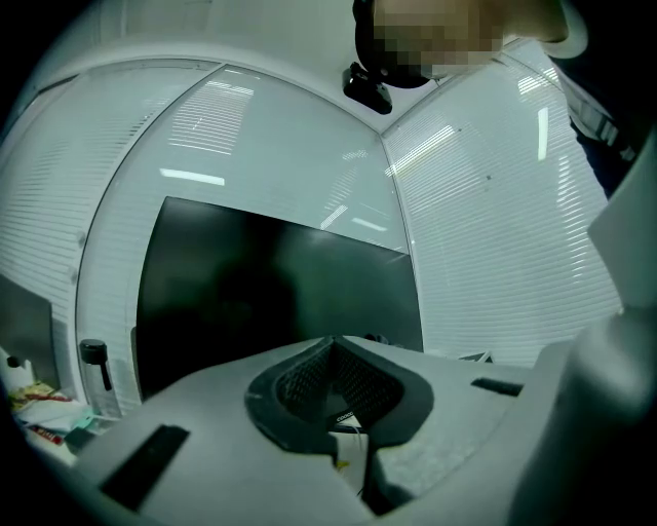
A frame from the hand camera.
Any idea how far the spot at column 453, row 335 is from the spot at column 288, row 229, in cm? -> Just about 84.3 centimetres.
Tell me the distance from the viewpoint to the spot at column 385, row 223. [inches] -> That's 30.0 inches.
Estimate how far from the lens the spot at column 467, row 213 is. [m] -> 0.585 metres.
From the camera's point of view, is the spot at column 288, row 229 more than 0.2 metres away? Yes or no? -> yes
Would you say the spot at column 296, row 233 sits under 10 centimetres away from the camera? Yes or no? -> no
